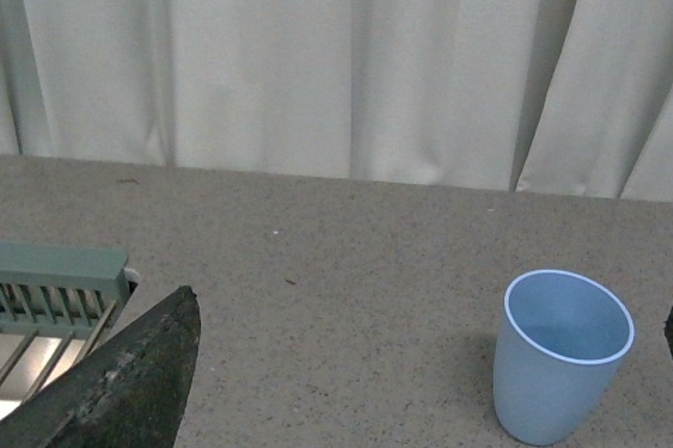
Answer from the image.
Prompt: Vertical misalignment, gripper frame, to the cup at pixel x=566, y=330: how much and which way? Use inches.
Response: down: 8.0

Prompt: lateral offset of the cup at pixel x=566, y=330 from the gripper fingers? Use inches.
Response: right: 4.9

